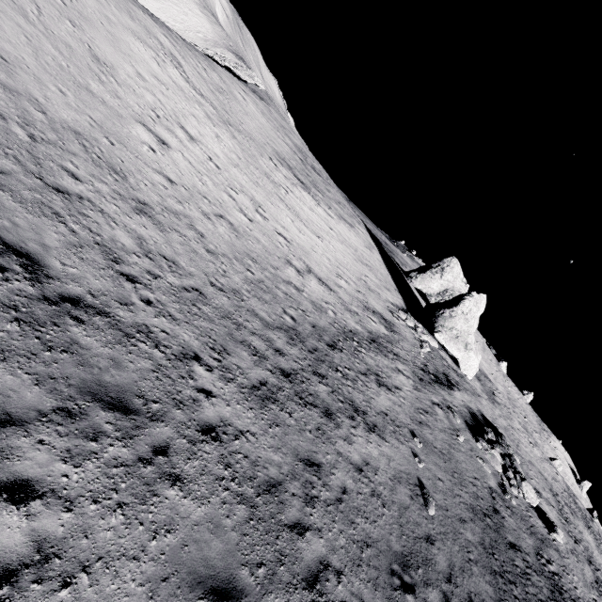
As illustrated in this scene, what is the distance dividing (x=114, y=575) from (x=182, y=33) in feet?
241

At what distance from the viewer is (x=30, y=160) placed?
28.8ft

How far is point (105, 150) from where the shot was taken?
11578mm

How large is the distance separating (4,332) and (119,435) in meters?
2.93

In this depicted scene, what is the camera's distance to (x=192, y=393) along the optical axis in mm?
8016

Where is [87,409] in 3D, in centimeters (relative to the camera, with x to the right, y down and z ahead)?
(-421, 214, 592)

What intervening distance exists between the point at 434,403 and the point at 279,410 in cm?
1283

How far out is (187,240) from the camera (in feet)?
40.5

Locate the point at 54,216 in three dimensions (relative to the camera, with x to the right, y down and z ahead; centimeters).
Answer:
(-679, -231, 827)

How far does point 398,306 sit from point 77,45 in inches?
1024

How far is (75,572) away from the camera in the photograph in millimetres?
4438

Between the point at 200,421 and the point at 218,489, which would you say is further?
the point at 200,421

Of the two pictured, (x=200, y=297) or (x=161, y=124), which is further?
(x=161, y=124)

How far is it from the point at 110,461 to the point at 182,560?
223 centimetres

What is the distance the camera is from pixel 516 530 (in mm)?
14562

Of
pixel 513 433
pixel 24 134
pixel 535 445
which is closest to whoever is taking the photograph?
pixel 24 134

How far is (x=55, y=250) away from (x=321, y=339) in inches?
422

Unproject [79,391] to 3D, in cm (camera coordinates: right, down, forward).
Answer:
(-444, 182, 603)

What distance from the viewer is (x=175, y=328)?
29.7ft

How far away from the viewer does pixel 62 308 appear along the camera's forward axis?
692 centimetres

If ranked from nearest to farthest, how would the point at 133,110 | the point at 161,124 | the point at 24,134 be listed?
1. the point at 24,134
2. the point at 133,110
3. the point at 161,124

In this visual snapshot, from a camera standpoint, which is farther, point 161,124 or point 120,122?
point 161,124

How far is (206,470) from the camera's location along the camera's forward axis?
6898 millimetres
